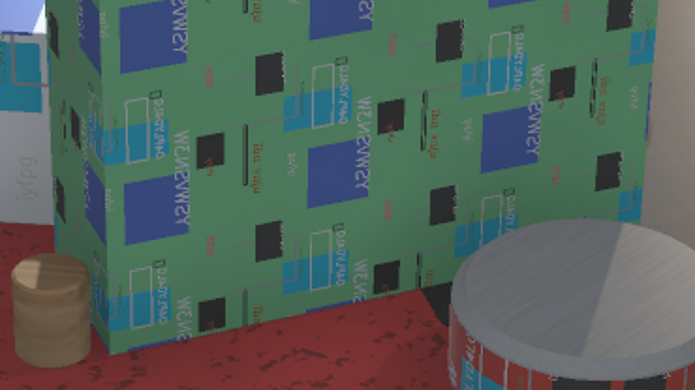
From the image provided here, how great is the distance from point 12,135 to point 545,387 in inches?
8.22

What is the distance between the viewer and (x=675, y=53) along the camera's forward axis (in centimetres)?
104.3

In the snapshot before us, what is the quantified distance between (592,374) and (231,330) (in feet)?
0.43

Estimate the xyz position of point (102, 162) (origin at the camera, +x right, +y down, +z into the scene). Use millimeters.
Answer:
(-72, -10, 833)

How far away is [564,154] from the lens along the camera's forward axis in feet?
2.95

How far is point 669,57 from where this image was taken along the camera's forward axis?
1.04m

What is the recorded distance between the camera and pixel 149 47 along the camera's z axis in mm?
818

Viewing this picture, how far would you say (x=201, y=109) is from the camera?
0.84m

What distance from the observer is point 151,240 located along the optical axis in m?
0.85

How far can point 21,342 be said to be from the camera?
0.86m

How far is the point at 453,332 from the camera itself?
841 millimetres

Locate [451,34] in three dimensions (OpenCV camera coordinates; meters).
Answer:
(0.032, -0.049, 0.858)

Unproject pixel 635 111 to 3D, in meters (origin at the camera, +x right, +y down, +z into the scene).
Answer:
(0.092, -0.027, 0.901)

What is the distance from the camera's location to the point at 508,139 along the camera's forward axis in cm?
88.6
